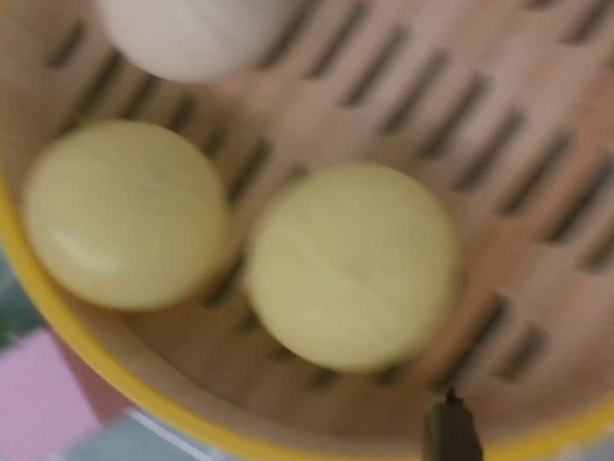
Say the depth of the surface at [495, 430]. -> Estimated at 21.1 cm.
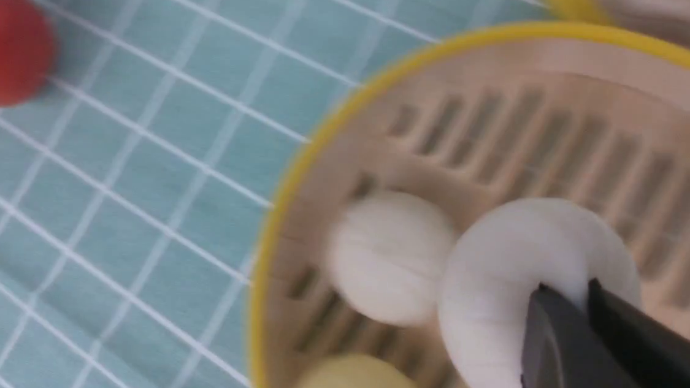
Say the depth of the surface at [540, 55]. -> Estimated at 22.9 cm.
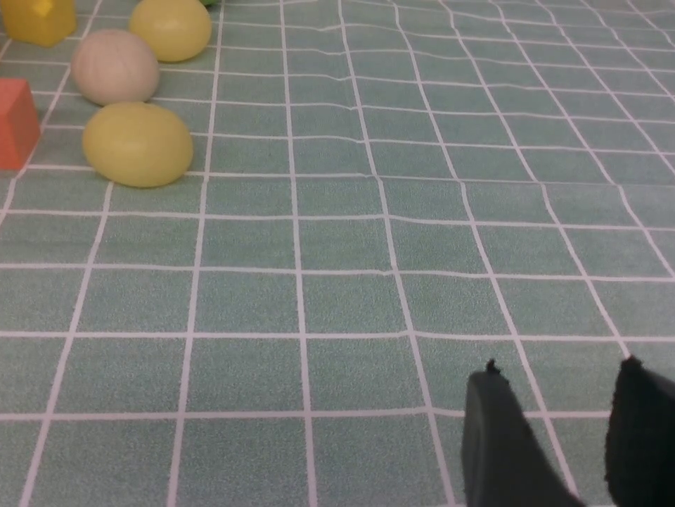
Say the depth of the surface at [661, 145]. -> Estimated at 42.2 cm.
